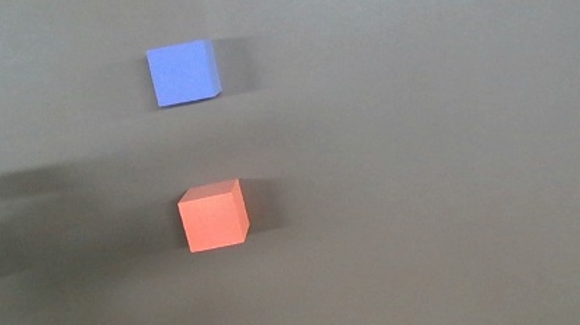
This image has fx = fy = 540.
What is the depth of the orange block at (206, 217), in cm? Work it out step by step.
Real size ≈ 6.9 cm
Edges: (184, 223), (245, 208)
Size in the image = √((245 - 184)² + (223 - 208)²) = 63 px
Depth = focal length · real size / size in the image = 540 · 6.9 / 63 = 59.1 cm
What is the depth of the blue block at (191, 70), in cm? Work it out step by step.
Real size ≈ 6.7 cm
Edges: (153, 79), (216, 66)
Size in the image = √((216 - 153)² + (79 - 66)²) = 64 px
Depth = focal length · real size / size in the image = 540 · 6.7 / 64 = 56.5 cm
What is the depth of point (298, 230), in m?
0.668
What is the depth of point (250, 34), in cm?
61.1
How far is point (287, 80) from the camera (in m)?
0.624
